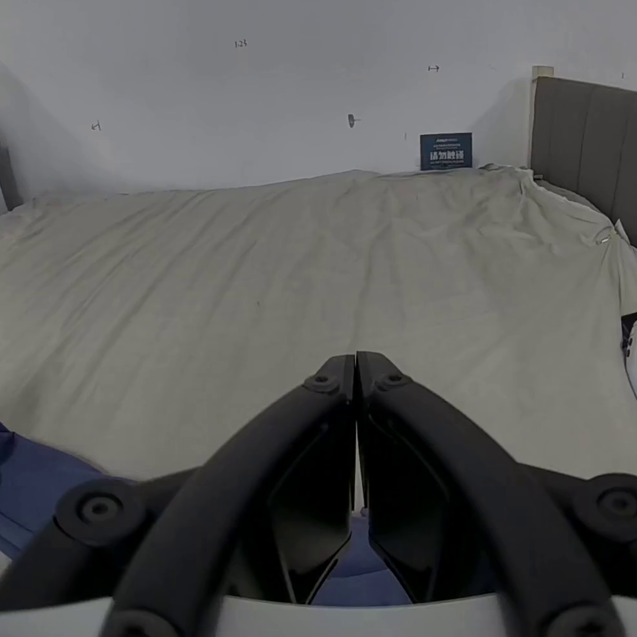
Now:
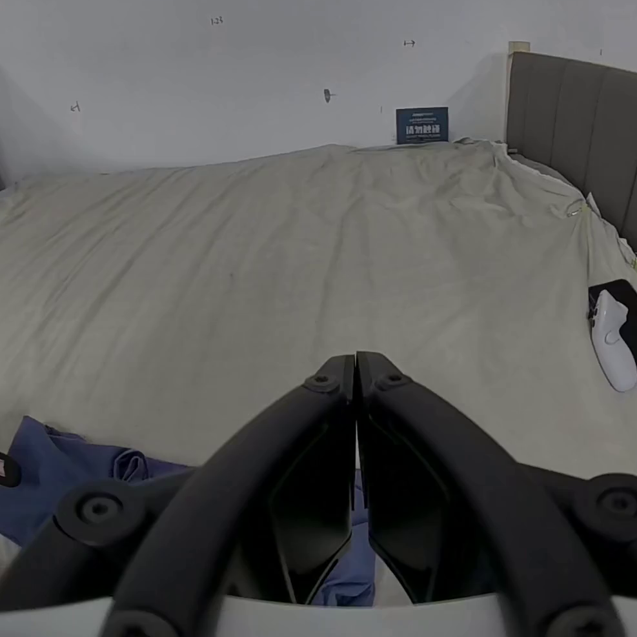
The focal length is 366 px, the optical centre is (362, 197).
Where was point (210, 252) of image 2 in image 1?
[235, 279]
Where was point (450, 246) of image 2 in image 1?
[480, 275]
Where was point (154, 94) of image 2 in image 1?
[176, 116]
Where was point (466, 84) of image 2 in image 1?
[490, 109]
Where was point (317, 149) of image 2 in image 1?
[341, 174]
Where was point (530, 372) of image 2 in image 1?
[565, 404]
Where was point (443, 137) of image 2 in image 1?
[467, 163]
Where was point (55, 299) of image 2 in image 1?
[74, 321]
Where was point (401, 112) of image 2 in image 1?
[424, 138]
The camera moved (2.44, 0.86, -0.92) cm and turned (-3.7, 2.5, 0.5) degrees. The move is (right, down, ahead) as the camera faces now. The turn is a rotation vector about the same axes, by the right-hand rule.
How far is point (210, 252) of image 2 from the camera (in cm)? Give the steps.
Match in image 1: (235, 279)
Lens distortion: too large to triangulate
Depth by eye ≈ 64.1 cm
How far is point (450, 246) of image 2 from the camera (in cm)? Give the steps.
Match in image 1: (480, 275)
Lens distortion: too large to triangulate
Depth by eye ≈ 61.5 cm
